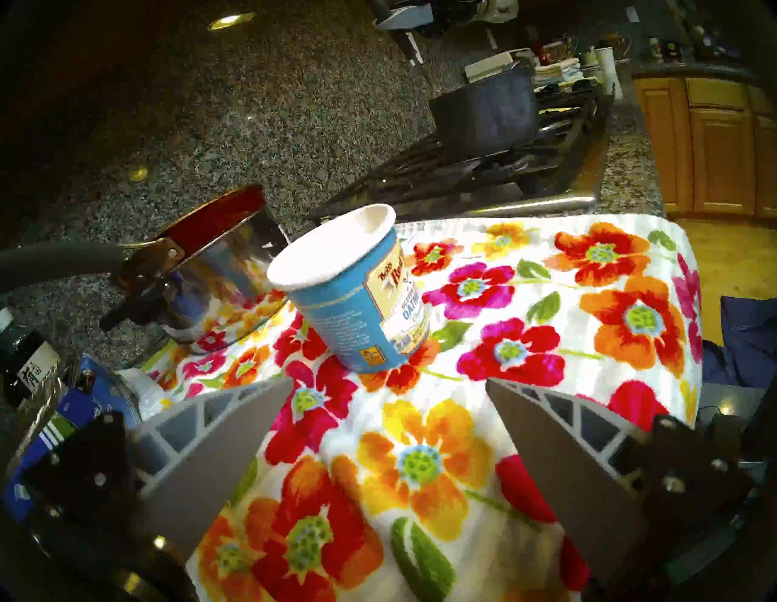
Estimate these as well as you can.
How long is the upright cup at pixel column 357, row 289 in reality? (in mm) That's around 113 millimeters.
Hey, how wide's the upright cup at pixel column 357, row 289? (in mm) 69 millimeters or so.
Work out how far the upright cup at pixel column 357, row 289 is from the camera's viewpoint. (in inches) About 6.0 inches from the camera.
